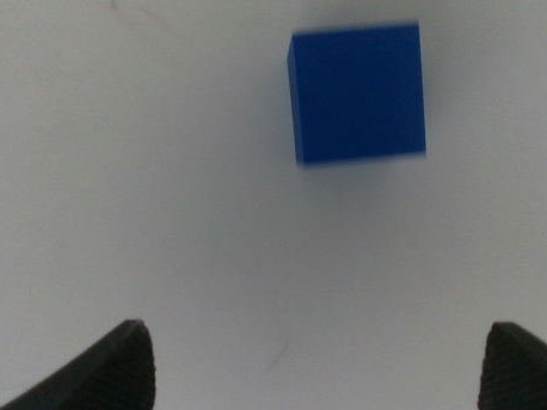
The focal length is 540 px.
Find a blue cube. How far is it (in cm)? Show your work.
Pixel: (355, 73)
Opposite edges: (292, 99), (421, 89)
Apparent size = sqrt((421 - 292)^2 + (99 - 89)^2) = 129 px
True size: about 5.2 cm
Distance from the camera = focal length * true size / apparent size = 540 * 5.2 / 129 = 21.8 cm
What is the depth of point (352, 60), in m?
0.21
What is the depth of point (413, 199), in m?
0.27
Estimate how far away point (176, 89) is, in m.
0.26
